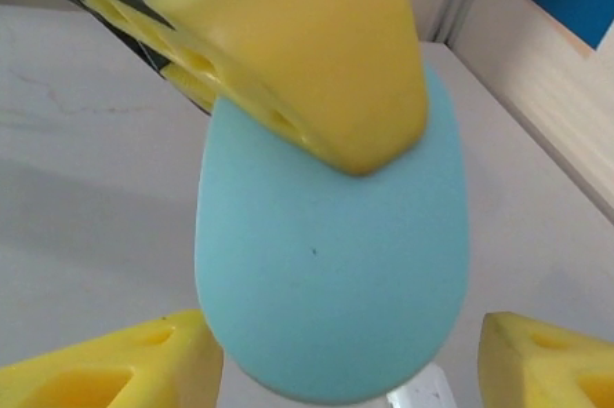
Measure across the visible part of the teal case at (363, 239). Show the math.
True size ≈ 4.0 cm
Edges: (196, 259), (466, 227)
Apparent size = √((466 - 196)² + (259 - 227)²) = 272 px
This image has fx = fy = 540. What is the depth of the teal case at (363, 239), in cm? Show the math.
Distance = focal length × true size / apparent size = 540 × 4.0 / 272 = 7.9 cm
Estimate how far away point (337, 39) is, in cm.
7.2
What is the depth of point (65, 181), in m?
0.435
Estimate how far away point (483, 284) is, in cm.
47.7
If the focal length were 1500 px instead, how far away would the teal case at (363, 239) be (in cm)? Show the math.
Distance = focal length × true size / apparent size = 1500 × 4.0 / 272 = 22.1 cm
